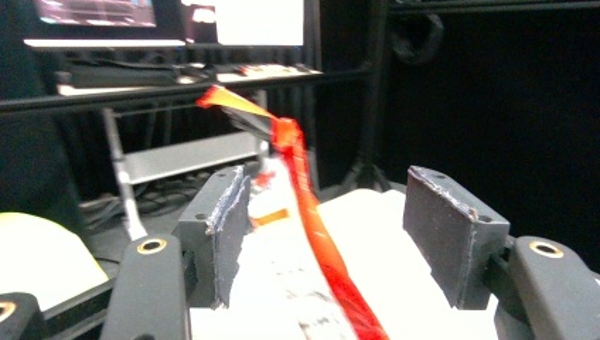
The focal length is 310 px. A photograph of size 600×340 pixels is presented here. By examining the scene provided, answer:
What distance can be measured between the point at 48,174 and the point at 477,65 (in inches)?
61.92

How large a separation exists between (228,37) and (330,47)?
1.676 feet

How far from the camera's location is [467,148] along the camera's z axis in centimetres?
123.1

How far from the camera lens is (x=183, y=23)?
133.2cm

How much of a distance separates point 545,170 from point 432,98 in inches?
19.12

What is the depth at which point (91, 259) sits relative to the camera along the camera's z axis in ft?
0.495

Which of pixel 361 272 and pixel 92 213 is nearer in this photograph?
pixel 361 272

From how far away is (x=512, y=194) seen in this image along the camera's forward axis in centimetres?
114.1

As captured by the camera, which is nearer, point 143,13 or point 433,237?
point 433,237

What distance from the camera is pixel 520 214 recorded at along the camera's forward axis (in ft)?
3.748

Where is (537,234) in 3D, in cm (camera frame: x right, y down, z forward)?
(86.7, 23.5, 111.5)

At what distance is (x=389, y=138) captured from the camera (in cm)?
152.1

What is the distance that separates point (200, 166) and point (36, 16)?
0.875m

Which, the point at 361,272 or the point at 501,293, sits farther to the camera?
the point at 361,272

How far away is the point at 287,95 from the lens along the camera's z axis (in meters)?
2.161

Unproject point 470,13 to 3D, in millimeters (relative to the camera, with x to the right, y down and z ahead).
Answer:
(608, -559, 1086)

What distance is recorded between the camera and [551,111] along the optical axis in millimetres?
989
